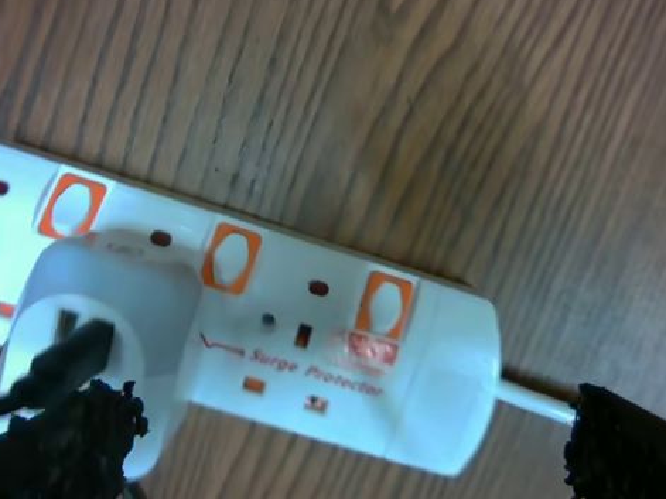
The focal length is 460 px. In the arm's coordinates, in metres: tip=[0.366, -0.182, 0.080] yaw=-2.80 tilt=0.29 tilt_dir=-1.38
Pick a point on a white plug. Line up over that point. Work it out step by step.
White plug: at (94, 315)
Spot straight below the gripper: (350, 322)
Error right in the picture: about -0.067 m
Error up in the picture: about 0.012 m
Picture right, in the arm's axes = (cos(yaw), sin(yaw)) = (cos(-2.80), sin(-2.80)) = (-0.942, -0.335)
Picture up, in the arm's axes = (-sin(yaw), cos(yaw)) = (0.335, -0.942)
Move = error right * picture right + error up * picture up = -0.067 * (-0.942, -0.335) + 0.012 * (0.335, -0.942) = (0.067, 0.011) m
New position = tip + move = (0.366, -0.182) + (0.067, 0.011) = (0.433, -0.171) m
Distance to move = sqrt(0.067^2 + 0.011^2) = 0.068 m
Lined up to begin with (within 0.02 m)? 0.068 >= 0.02, so no
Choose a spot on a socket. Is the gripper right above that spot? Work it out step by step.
Socket: at (263, 330)
Spot straight below the gripper: (350, 322)
Error right in the picture: about -0.029 m
Error up in the picture: about -0.004 m
Picture right, in the arm's axes = (cos(yaw), sin(yaw)) = (cos(-2.80), sin(-2.80)) = (-0.942, -0.335)
Picture up, in the arm's axes = (-sin(yaw), cos(yaw)) = (0.335, -0.942)
Move = error right * picture right + error up * picture up = -0.029 * (-0.942, -0.335) + (-0.004) * (0.335, -0.942) = (0.026, 0.013) m
New position = tip + move = (0.366, -0.182) + (0.026, 0.013) = (0.392, -0.169) m
Distance to move = sqrt(0.026^2 + 0.013^2) = 0.029 m
Lined up (within 0.02 m)? 0.029 >= 0.02, so no
